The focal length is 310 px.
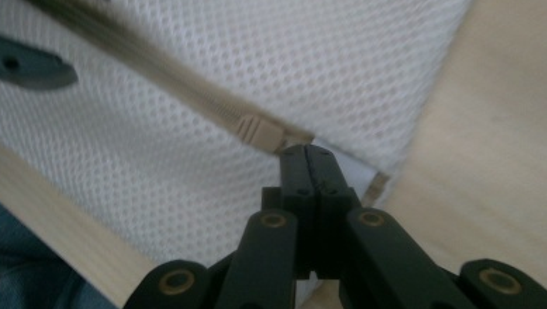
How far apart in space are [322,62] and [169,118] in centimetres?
6.6

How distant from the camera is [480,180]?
10.9 centimetres

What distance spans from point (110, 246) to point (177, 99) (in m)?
0.072

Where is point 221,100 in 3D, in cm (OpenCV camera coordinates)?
(-2.1, -2.2, 12.5)

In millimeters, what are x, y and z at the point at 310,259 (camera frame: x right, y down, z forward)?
(9, 25, 73)

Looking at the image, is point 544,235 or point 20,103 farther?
point 20,103

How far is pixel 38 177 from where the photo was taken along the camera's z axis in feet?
0.473

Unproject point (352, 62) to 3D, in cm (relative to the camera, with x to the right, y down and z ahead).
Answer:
(3.0, -3.5, 11.5)

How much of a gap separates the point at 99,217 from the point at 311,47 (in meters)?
0.115

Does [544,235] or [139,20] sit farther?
[139,20]

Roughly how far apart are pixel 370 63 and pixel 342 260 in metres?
0.075

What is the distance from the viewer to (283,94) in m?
0.119

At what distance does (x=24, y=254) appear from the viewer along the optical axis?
22.8 centimetres

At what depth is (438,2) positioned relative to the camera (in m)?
0.110

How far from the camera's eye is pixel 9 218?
0.735 ft

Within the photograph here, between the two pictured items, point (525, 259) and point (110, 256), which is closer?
point (525, 259)

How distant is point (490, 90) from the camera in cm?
11.0

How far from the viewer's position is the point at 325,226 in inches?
2.81

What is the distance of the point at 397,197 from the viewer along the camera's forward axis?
11.4 cm

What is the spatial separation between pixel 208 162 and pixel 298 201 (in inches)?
2.40

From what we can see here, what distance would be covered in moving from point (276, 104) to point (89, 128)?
0.275 ft
